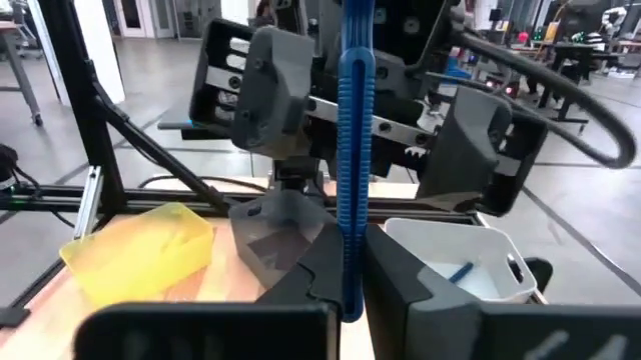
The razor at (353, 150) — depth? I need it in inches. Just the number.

3.7

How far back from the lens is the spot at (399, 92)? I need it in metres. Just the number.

0.177

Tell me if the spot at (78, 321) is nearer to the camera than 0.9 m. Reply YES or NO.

YES

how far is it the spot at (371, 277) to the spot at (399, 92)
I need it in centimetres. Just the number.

12.3

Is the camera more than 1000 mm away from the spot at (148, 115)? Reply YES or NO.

YES

